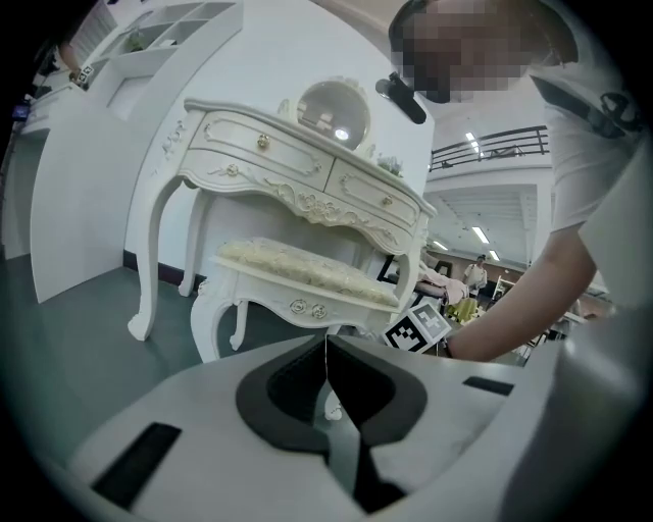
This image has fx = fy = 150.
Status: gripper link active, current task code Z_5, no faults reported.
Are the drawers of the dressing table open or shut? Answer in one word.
Shut
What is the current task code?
Z_5
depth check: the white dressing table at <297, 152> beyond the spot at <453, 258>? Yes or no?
No
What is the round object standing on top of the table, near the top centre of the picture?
It is a mirror in an ornate frame.
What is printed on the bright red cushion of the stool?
The cushion is cream, not red.
